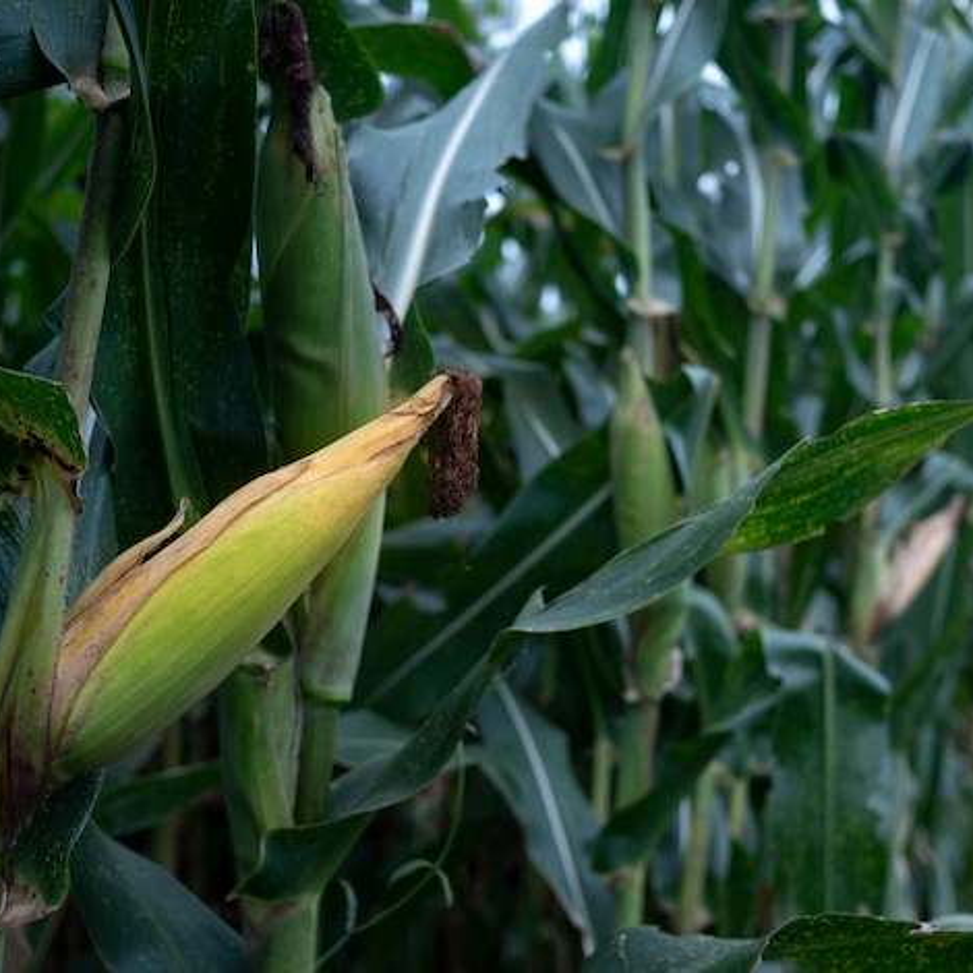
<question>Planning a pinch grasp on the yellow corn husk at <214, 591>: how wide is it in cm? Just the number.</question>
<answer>5.9</answer>
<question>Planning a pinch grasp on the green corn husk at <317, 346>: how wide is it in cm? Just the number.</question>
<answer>5.2</answer>
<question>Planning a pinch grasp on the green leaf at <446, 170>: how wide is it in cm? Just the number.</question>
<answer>7.7</answer>
